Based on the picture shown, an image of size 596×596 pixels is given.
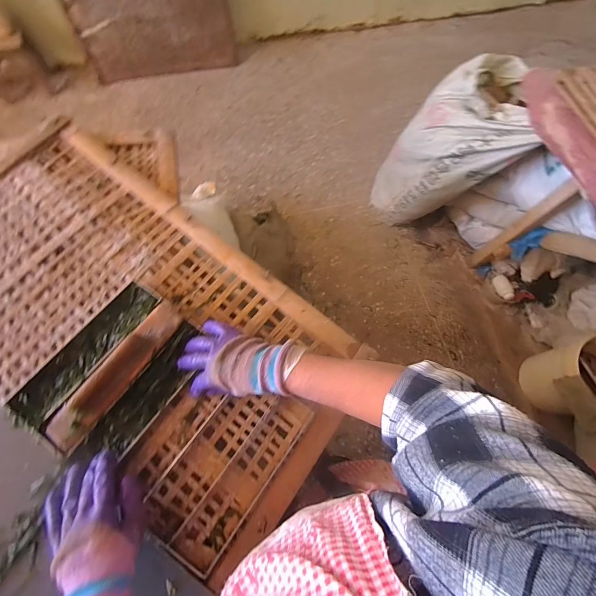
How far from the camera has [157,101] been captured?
1.938 meters

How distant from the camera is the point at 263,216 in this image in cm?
141.0

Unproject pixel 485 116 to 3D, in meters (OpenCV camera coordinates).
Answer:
(0.662, -0.640, 1.156)

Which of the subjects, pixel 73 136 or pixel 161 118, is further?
pixel 161 118

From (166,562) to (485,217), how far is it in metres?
1.789

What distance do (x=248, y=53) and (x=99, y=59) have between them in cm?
85.5

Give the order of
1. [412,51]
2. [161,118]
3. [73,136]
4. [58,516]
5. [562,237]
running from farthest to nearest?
[412,51]
[161,118]
[562,237]
[73,136]
[58,516]

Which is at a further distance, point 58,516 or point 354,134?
point 354,134

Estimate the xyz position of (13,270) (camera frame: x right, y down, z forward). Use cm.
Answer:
(-48.0, -4.7, 55.2)

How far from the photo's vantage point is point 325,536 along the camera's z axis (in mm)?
276

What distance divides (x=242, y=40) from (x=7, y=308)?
2.189m

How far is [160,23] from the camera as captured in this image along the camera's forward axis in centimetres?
178.8

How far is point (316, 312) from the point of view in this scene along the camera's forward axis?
0.561 m

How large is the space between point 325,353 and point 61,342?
0.420 meters

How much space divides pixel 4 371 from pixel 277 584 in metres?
0.504

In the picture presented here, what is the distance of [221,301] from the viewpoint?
56.1 centimetres

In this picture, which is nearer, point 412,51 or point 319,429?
point 319,429

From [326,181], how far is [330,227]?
0.294 m

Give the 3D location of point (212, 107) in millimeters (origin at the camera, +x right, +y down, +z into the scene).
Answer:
(-504, -1126, 1933)

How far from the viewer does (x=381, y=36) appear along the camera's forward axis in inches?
87.69

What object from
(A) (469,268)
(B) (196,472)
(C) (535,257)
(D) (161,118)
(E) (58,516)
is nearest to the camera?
(E) (58,516)

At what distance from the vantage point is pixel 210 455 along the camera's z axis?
48.0cm

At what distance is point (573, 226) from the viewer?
124.2cm
